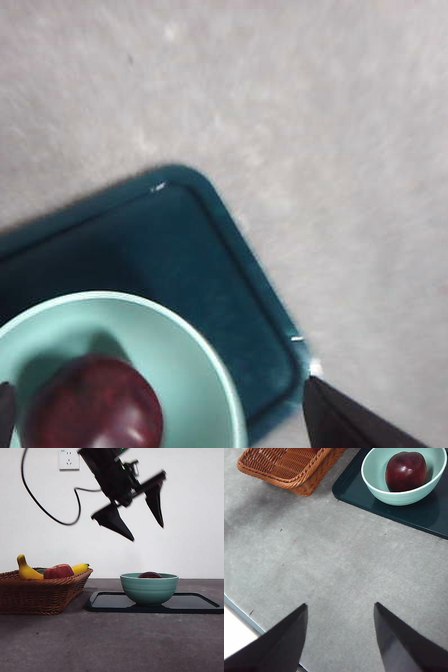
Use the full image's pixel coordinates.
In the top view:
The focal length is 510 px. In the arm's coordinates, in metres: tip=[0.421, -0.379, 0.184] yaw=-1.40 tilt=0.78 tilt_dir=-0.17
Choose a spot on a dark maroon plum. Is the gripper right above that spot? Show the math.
Dark maroon plum: at (92, 427)
Spot straight below the gripper: (88, 424)
Gap right in the picture ≈ 0.002 m
Gap up in the picture ≈ 0.000 m
Picture right, in the arm's axes = (cos(yaw), sin(yaw)) = (cos(-1.40), sin(-1.40)) = (0.170, -0.985)
Picture up, in the arm's axes = (-sin(yaw), cos(yaw)) = (0.985, 0.170)
Move = gap right * picture right + gap up * picture up = 0.002 * (0.170, -0.985) + 0.000 * (0.985, 0.170) = (0.000, -0.002) m
New position = tip + move = (0.421, -0.379) + (0.000, -0.002) = (0.421, -0.381) m
Length of the move = sqrt(0.000^2 + (-0.002)^2) = 0.002 m
Lined up (within 0.02 m)? 0.002 < 0.02, so yes
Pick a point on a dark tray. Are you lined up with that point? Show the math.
Dark tray: at (186, 247)
Spot straight below the gripper: (88, 424)
Gap right in the picture ≈ 0.061 m
Gap up in the picture ≈ 0.105 m
Picture right, in the arm's axes = (cos(yaw), sin(yaw)) = (cos(-1.40), sin(-1.40)) = (0.170, -0.985)
Picture up, in the arm's axes = (-sin(yaw), cos(yaw)) = (0.985, 0.170)
Move = gap right * picture right + gap up * picture up = 0.061 * (0.170, -0.985) + 0.105 * (0.985, 0.170) = (0.114, -0.042) m
New position = tip + move = (0.421, -0.379) + (0.114, -0.042) = (0.535, -0.421) m
Length of the move = sqrt(0.114^2 + (-0.042)^2) = 0.121 m
Lined up (within 0.02 m)? 0.121 >= 0.02, so no
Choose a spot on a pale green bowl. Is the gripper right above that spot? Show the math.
Pale green bowl: at (211, 371)
Spot straight below the gripper: (88, 424)
Gap right in the picture ≈ 0.053 m
Gap up in the picture ≈ 0.023 m
Picture right, in the arm's axes = (cos(yaw), sin(yaw)) = (cos(-1.40), sin(-1.40)) = (0.170, -0.985)
Picture up, in the arm's axes = (-sin(yaw), cos(yaw)) = (0.985, 0.170)
Move = gap right * picture right + gap up * picture up = 0.053 * (0.170, -0.985) + 0.023 * (0.985, 0.170) = (0.032, -0.048) m
New position = tip + move = (0.421, -0.379) + (0.032, -0.048) = (0.453, -0.427) m
Length of the move = sqrt(0.032^2 + (-0.048)^2) = 0.058 m
Lined up (within 0.02 m)? 0.058 >= 0.02, so no
